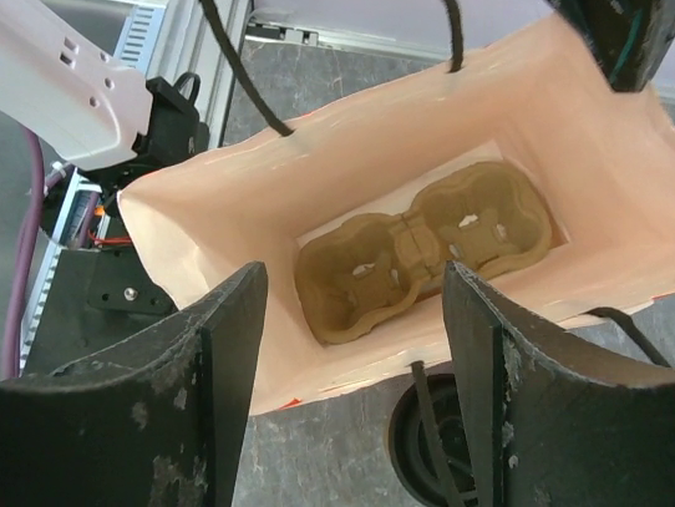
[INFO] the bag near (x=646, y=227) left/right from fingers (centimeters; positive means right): 14
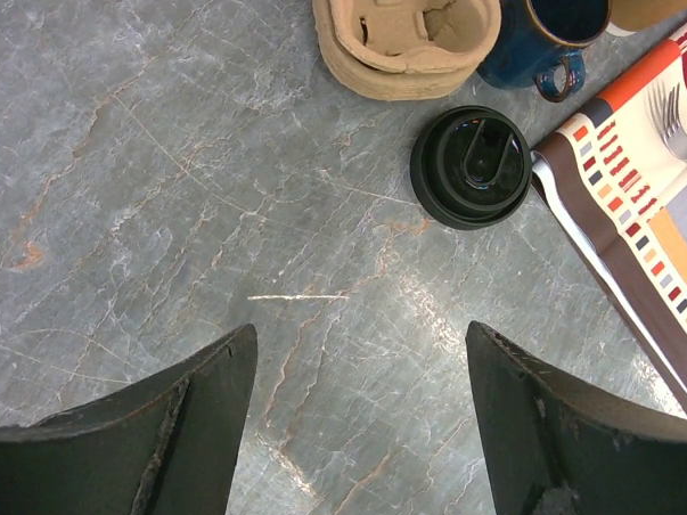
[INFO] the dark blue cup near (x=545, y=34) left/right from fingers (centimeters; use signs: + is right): 11
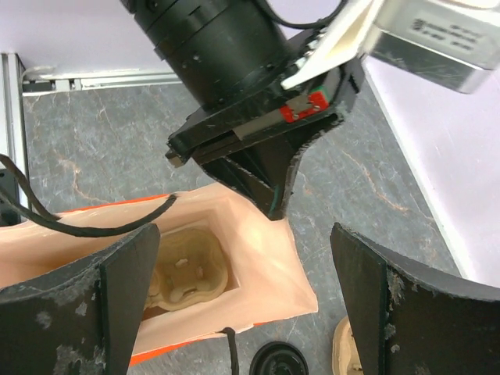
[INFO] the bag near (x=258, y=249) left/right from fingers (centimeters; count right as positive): 1
